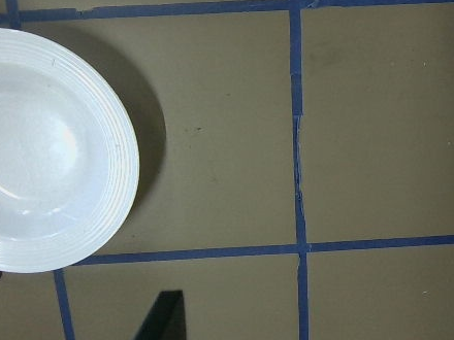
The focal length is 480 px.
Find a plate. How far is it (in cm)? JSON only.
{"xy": [50, 151], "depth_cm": 44.0}
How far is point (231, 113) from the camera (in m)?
0.447
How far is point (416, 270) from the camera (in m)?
0.495
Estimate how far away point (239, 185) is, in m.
0.465
